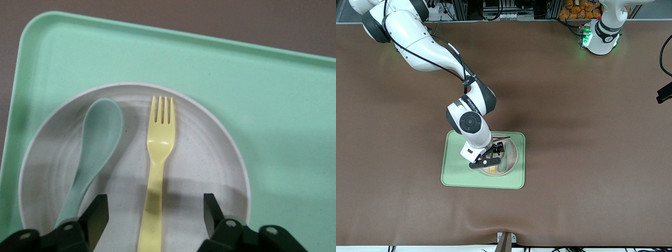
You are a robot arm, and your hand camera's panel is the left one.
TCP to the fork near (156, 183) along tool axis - 1.7 cm
